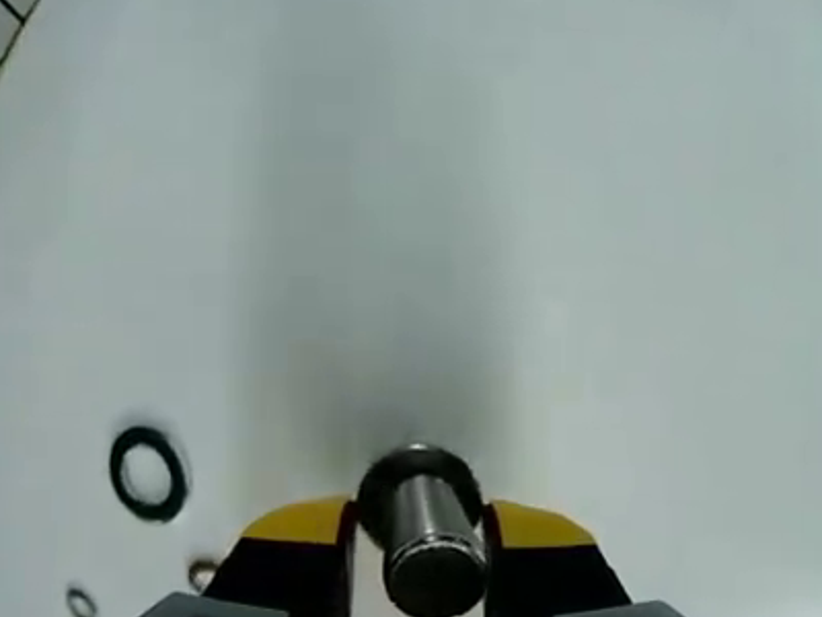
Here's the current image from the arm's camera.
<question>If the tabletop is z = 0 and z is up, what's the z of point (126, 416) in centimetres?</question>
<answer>0.0 cm</answer>
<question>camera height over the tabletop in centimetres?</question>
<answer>13.7 cm</answer>
